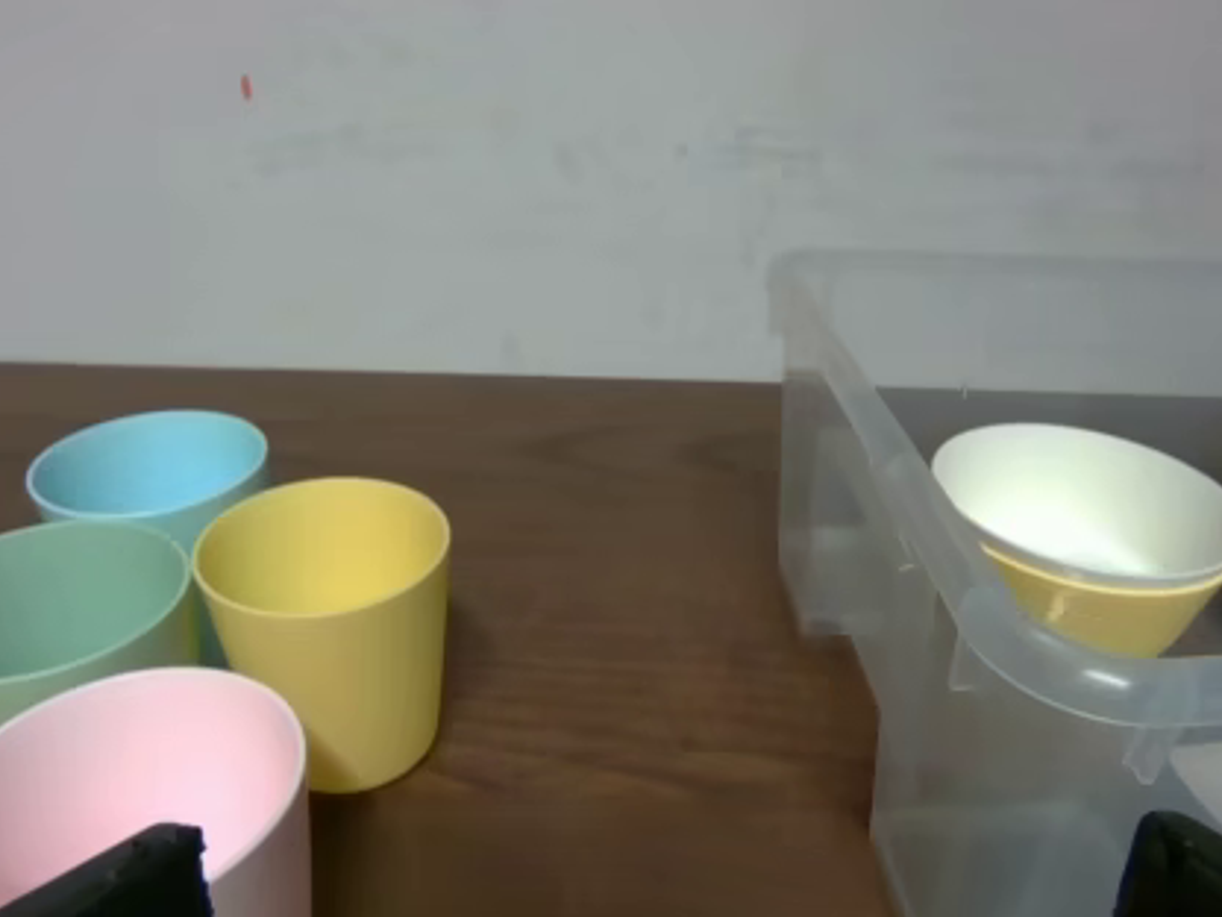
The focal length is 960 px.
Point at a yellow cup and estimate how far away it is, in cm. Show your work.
Pixel: (324, 556)
Edge pixels: (321, 480), (321, 789)
Span in pixels = 789 − 480 = 309 px
Physical span ≈ 10.2 cm
Depth = focal length × physical span / span in pixels = 960 × 10.2 / 309 = 31.7 cm
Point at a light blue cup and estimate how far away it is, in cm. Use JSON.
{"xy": [154, 468], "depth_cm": 35.9}
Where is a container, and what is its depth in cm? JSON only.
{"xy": [1047, 736], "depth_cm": 18.8}
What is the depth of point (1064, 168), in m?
0.53
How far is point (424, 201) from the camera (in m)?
0.55
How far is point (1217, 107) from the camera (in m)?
0.52
